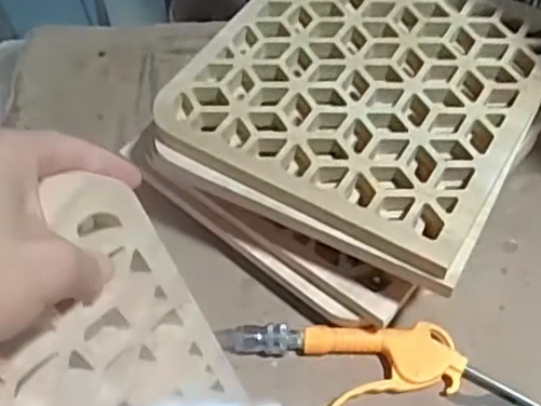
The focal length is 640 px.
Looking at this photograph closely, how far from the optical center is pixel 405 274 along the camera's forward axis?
465 millimetres

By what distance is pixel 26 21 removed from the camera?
206.3cm

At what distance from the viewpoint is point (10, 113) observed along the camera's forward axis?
0.748m

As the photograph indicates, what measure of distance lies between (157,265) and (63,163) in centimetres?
8.6

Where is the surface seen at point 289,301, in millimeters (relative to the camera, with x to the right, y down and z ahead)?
(18, 88, 560)

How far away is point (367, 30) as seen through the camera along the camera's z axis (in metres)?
0.610

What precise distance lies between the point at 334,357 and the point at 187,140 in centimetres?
22.1

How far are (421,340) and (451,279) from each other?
0.091m

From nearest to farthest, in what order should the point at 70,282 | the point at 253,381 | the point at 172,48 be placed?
the point at 70,282, the point at 253,381, the point at 172,48

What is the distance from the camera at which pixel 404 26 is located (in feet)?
2.008

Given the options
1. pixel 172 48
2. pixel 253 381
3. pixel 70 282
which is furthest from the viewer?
pixel 172 48

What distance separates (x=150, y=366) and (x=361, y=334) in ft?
0.740

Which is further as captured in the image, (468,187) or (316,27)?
(316,27)

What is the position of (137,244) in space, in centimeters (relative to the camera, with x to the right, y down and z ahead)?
(-6.5, 2.1, 32.0)

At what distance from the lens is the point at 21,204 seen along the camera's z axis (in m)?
0.241

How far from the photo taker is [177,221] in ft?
2.042

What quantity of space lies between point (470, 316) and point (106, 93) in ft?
1.548

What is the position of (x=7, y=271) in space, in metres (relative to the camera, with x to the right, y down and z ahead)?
(-0.087, 0.023, 0.217)

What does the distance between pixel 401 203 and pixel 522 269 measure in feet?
0.577

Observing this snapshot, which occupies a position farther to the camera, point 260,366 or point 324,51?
point 324,51

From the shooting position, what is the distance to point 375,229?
0.468 metres

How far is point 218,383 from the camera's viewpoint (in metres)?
0.448

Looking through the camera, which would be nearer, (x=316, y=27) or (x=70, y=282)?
(x=70, y=282)
